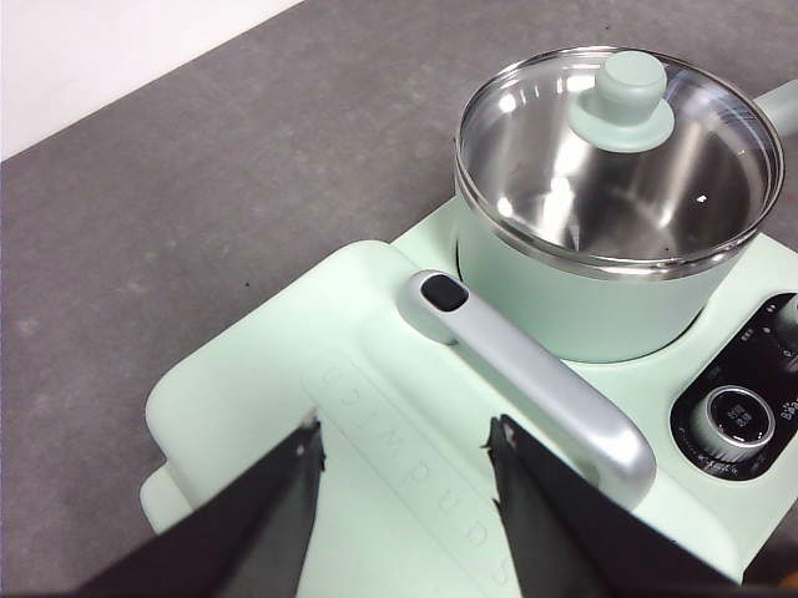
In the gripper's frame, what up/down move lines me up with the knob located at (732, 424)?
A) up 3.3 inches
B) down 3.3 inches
B)

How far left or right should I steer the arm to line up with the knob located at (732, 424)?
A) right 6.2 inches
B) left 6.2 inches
A)

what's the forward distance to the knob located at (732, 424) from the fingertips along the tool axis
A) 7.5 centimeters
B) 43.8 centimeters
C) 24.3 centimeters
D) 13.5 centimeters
D)

